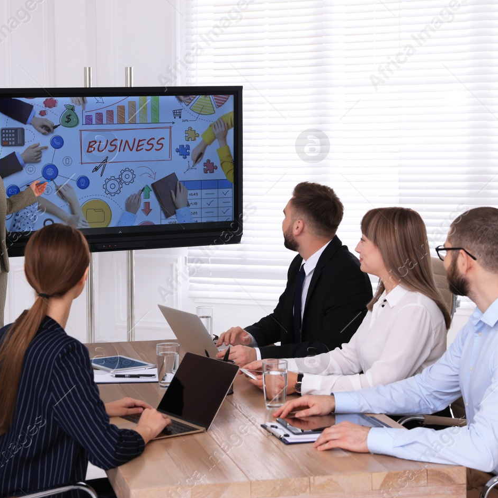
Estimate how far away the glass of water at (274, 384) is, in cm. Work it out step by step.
Edges: (274, 358), (276, 408)
Actual size ≈ 13.8 cm
Size in the image = √((276 - 274)² + (408 - 358)²) = 50 px
Focal length ≈ 720 px
Distance from the camera = focal length · actual size / size in the image = 720 · 13.8 / 50 = 198.7 cm
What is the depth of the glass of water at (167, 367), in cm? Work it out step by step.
Edges: (164, 342), (165, 388)
Actual size ≈ 14.5 cm
Size in the image = √((165 - 164)² + (388 - 342)²) = 46 px
Distance from the camera = focal length · actual size / size in the image = 720 · 14.5 / 46 = 227.0 cm
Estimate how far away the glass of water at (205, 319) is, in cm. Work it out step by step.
Edges: (211, 306), (212, 338)
Actual size ≈ 11.5 cm
Size in the image = √((212 - 211)² + (338 - 306)²) = 32 px
Distance from the camera = focal length · actual size / size in the image = 720 · 11.5 / 32 = 258.8 cm
